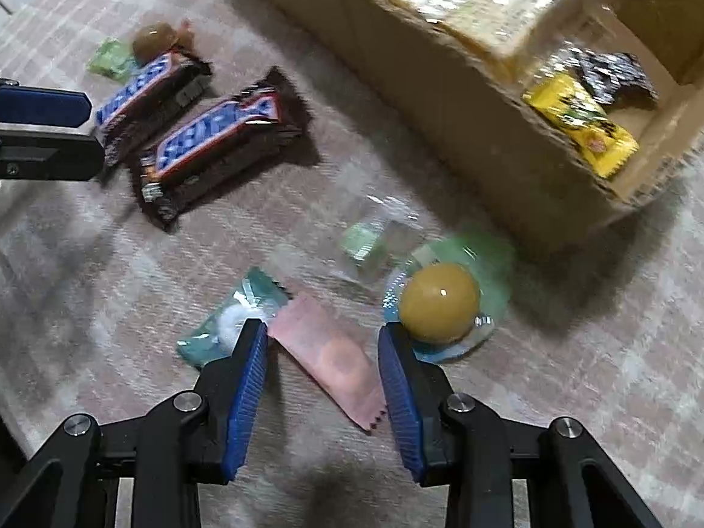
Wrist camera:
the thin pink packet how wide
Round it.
The thin pink packet: about 0.02 metres.

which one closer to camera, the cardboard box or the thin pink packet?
It's the cardboard box.

